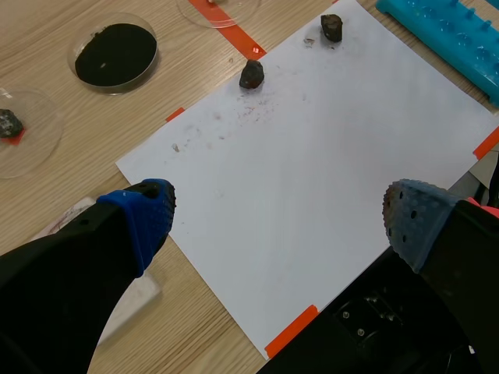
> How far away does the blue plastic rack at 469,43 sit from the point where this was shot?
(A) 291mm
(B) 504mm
(A) 291mm
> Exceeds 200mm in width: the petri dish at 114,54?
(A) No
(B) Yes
(A) No
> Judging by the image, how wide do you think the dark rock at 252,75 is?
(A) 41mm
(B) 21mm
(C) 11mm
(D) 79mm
(B) 21mm
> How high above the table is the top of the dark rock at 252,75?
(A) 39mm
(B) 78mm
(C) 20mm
(C) 20mm
